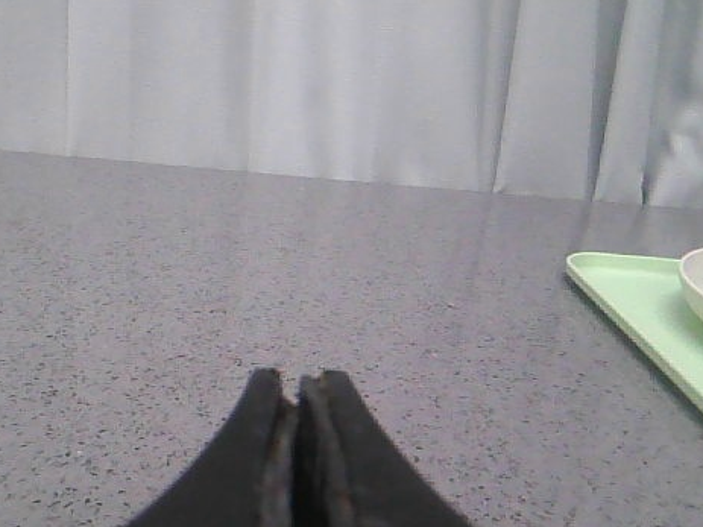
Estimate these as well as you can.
**Seen from the camera, which is farther off, the point at x=517, y=483 or the point at x=454, y=148?**
point at x=454, y=148

**camera to the point at x=152, y=149 distance pls
Use metres. Number only.**
0.749

**Am I right that the point at x=189, y=477 is closer to the camera than the point at x=684, y=410, or not? Answer yes or no.**
Yes.

**How far is the point at x=189, y=477 to the point at x=684, y=410 in metres? Number only.**
0.340

**Compute the depth of the point at x=154, y=15 in camera coordinates. Use metres. Number only.**
0.706

